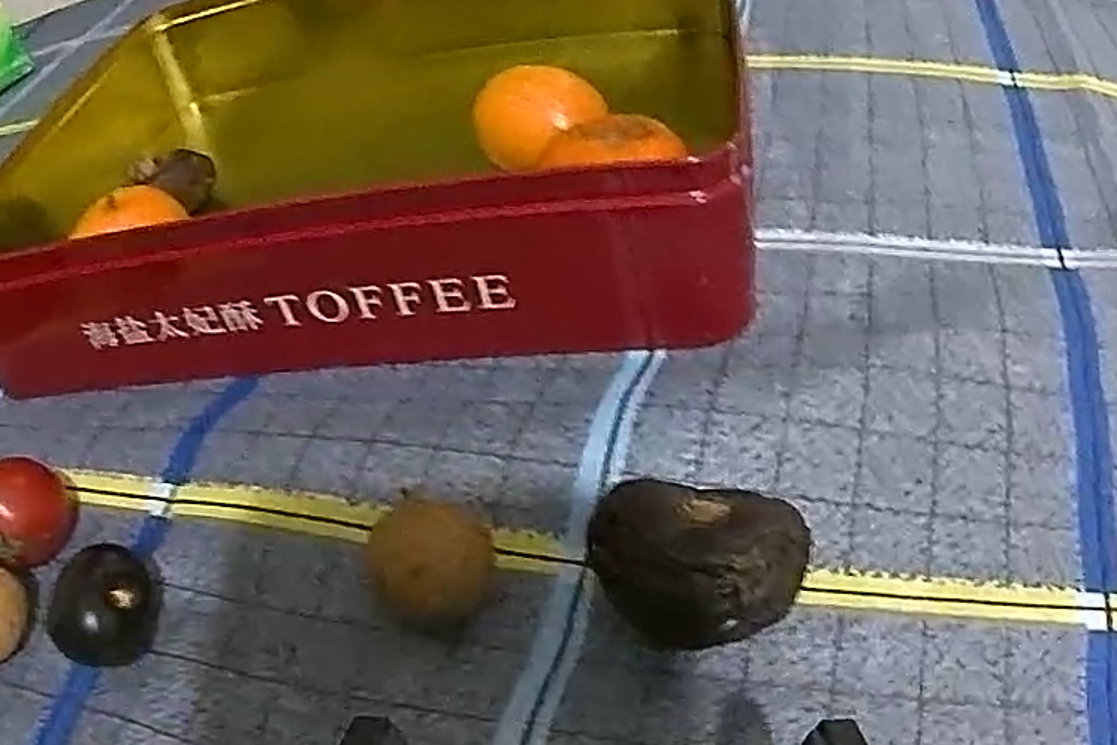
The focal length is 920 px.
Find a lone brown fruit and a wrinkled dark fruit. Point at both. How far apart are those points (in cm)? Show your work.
Lone brown fruit: at (431, 561), depth ≈ 16.5 cm
Wrinkled dark fruit: at (700, 561), depth ≈ 14.8 cm
Offset across the image ≈ 4.7 cm
Depth offset = 16.5 - 14.8 = 1.7 cm
Straight-line distance = sqrt(offset across the image^2 + depth offset^2) = sqrt(4.7^2 + 1.7^2) = 5.0 cm
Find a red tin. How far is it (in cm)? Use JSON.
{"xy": [368, 304], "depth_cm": 20.9}
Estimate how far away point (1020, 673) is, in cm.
15.5
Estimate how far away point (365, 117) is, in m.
0.309
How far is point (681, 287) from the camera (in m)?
0.200
